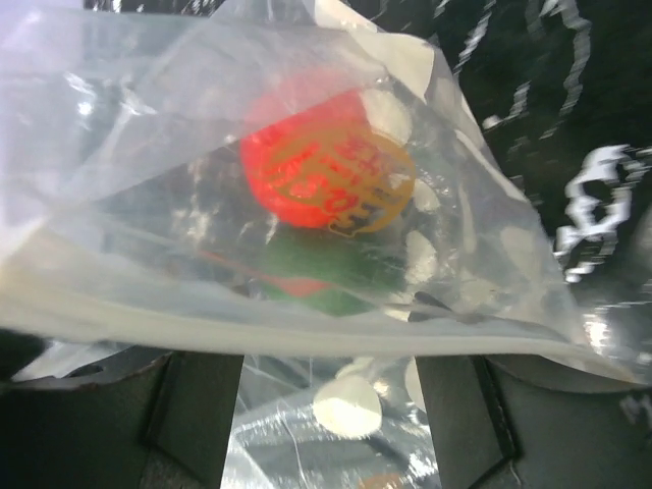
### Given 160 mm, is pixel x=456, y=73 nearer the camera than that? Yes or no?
No.

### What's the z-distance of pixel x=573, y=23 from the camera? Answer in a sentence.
From the lens, pixel x=573, y=23 is about 182 mm away.

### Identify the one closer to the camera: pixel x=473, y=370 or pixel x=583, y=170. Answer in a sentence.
Between pixel x=473, y=370 and pixel x=583, y=170, the one that comes first in depth is pixel x=473, y=370.

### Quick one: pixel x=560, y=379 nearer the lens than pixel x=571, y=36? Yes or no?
Yes.

